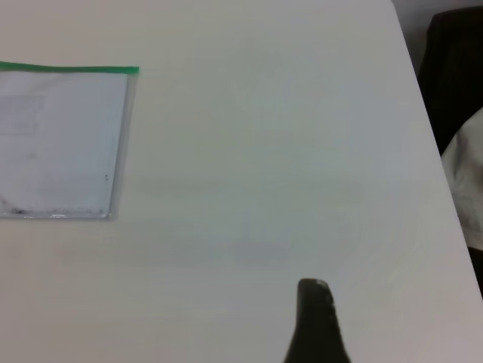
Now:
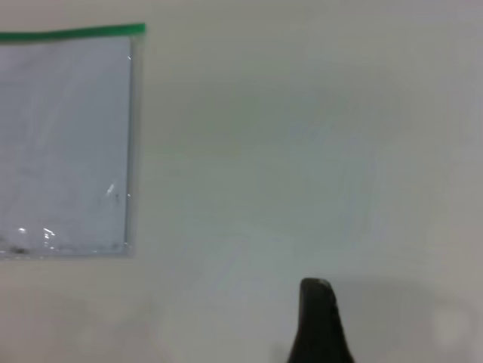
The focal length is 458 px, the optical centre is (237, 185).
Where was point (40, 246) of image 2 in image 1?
[37, 208]
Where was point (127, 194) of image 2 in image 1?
[115, 178]
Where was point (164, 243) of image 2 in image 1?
[141, 211]
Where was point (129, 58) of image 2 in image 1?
[124, 89]
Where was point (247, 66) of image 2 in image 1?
[214, 99]
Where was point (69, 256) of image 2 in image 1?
[60, 217]
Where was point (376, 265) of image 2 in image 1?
[307, 231]
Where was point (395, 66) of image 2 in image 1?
[320, 105]
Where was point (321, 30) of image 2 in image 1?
[268, 81]
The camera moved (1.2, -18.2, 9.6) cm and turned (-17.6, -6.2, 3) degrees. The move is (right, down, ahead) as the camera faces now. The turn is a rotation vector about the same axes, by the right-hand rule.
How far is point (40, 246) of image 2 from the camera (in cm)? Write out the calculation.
Match in image 1: (37, 208)
Lens distortion: small
With the camera's turn undone = (37, 208) rotated by (17.6, 6.2, -3) degrees = (87, 76)
Parallax in y = 76 - 246 = -170 px
Pixels from centre = 76 - 185 = -109 px
Depth = (focal length * move down - pixels from centre * move ahead) / parallax = (458 * (-18.2) - (-109) * 9.6) / (-170) = (-8335.6 - (-1046.4)) / (-170) = -7289.2 / (-170) = 42.9 cm
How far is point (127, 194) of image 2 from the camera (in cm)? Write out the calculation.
Match in image 1: (115, 178)
Lens distortion: small
With the camera's turn undone = (115, 178) rotated by (17.6, 6.2, -3) degrees = (158, 39)
Parallax in y = 39 - 194 = -155 px
Pixels from centre = 39 - 185 = -146 px
Depth = (focal length * move down - pixels from centre * move ahead) / parallax = (458 * (-18.2) - (-146) * 9.6) / (-155) = (-8335.6 - (-1401.6)) / (-155) = -6934 / (-155) = 44.7 cm
